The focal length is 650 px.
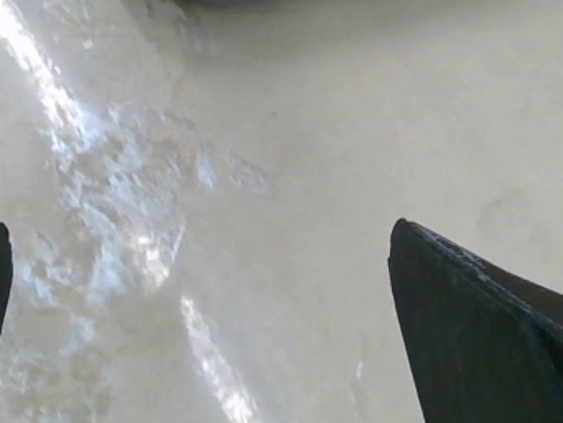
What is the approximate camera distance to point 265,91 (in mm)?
351

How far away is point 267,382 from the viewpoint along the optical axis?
0.333 meters

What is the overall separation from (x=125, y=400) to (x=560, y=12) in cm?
34.3

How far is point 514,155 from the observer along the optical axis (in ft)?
1.282

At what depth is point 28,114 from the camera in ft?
1.028

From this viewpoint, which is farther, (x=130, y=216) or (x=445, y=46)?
(x=445, y=46)

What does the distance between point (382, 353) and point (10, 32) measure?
25.6 centimetres

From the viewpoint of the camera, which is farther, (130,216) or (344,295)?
(344,295)

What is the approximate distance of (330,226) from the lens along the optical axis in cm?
35.3

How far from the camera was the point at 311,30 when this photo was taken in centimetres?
36.4

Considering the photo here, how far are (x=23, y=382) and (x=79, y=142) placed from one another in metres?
0.119

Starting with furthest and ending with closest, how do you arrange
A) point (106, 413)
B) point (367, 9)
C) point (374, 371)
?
1. point (367, 9)
2. point (374, 371)
3. point (106, 413)

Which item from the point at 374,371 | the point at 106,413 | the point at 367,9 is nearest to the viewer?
the point at 106,413

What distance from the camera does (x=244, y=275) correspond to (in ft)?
1.102

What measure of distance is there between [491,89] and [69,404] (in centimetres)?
29.0

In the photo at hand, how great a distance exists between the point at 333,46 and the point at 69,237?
179 mm

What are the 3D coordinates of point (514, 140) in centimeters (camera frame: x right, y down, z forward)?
(13.5, -4.2, 39.2)

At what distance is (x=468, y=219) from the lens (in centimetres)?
37.7

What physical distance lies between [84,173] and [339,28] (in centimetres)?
16.5

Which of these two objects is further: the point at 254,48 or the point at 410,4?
the point at 410,4

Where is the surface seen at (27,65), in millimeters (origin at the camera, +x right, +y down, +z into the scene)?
(-130, -75, 316)

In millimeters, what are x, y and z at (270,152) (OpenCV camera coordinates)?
(-6, -32, 348)

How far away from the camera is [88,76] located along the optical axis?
0.324 metres
